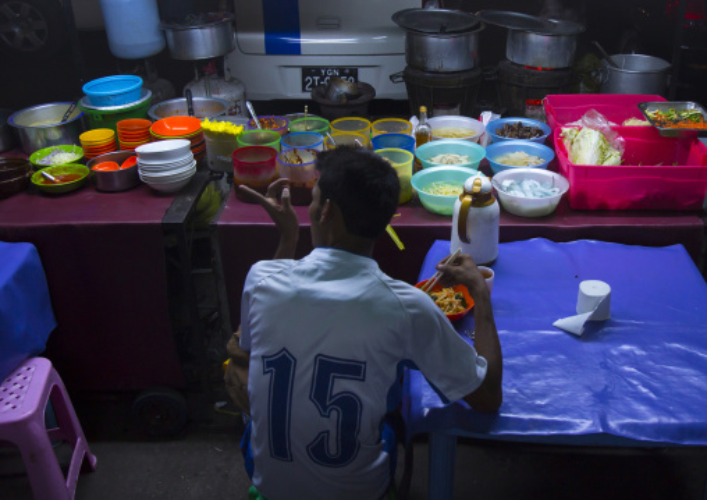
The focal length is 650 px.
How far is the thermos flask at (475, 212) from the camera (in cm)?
247.9
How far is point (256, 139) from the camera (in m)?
3.379
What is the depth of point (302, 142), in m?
3.346
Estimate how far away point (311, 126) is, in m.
3.596
